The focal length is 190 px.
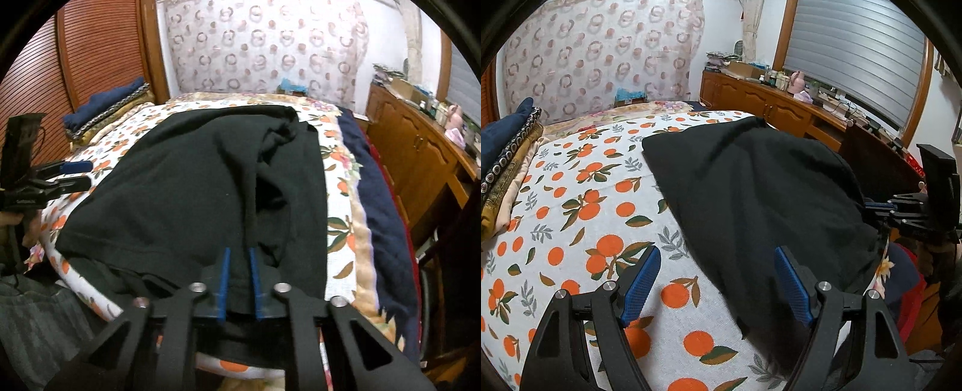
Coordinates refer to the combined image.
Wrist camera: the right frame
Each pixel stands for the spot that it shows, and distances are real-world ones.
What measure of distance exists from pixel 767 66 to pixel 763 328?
2050mm

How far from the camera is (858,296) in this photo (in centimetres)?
6.1

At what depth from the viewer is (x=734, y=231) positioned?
15.9cm

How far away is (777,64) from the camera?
4.655 feet

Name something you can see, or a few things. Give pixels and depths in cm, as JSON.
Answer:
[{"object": "wooden cabinet", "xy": [767, 102], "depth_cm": 129.2}, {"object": "bed", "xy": [570, 210], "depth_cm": 15.6}, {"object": "cardboard box", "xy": [742, 67], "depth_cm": 140.8}, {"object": "pink jug", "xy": [797, 80], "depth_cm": 120.2}]

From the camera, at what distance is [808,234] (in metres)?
0.16

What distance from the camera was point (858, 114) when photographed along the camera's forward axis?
98.6 centimetres

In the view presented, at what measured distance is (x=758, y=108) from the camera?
138.7 centimetres

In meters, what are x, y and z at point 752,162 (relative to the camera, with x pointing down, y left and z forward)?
(-0.049, -0.044, 0.222)

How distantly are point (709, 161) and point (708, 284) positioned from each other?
14.1 centimetres

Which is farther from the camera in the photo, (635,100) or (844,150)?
(635,100)

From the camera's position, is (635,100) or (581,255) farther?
(635,100)

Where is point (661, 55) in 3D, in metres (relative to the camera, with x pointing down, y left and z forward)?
(-1.514, 0.562, 1.408)

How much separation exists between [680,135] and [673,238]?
0.521 feet

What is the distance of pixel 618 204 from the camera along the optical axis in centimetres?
17.5

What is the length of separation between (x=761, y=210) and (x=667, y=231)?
0.292 ft

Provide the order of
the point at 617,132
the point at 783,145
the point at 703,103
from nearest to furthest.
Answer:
the point at 783,145 → the point at 617,132 → the point at 703,103

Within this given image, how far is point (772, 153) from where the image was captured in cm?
22.2
